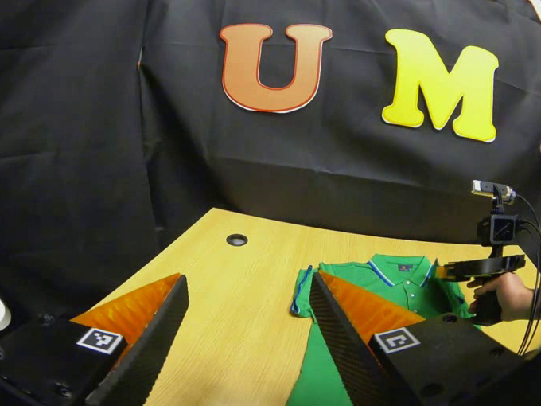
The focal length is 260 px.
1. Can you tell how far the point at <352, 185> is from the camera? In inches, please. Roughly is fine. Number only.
25
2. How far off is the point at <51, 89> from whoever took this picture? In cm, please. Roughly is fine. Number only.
37
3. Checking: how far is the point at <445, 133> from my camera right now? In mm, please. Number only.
521
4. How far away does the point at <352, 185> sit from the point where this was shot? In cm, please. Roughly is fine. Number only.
64
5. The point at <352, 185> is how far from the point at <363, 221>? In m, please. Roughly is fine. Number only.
0.12
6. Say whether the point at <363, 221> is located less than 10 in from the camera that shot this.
nope
